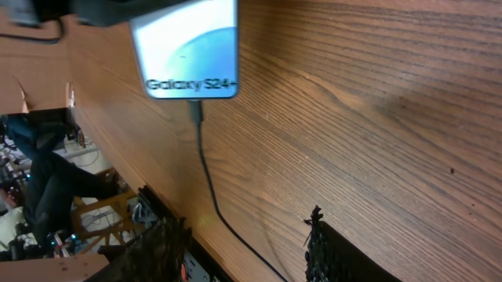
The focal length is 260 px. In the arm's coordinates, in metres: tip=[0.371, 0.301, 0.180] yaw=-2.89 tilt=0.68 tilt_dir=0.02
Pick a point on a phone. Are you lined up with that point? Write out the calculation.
Phone: pixel (185, 34)
Going straight down, the gripper lands at: (373, 133)
Offset right in the image ≈ -0.102 m
Offset up in the image ≈ 0.081 m
Image right, in the arm's axes = (cos(yaw), sin(yaw)) = (cos(-2.89), sin(-2.89)) = (-0.969, -0.249)
Image up, in the arm's axes = (-sin(yaw), cos(yaw)) = (0.249, -0.969)
Move = offset right × image right + offset up × image up = -0.102 × (-0.969, -0.249) + 0.081 × (0.249, -0.969) = (0.119, -0.053) m
Target = tip + move = (0.371, 0.301) + (0.119, -0.053) = (0.490, 0.248) m
Length of the move = √(0.119² + (-0.053)²) = 0.130 m
Lined up (within 0.02 m)? 0.130 ≥ 0.02, so no
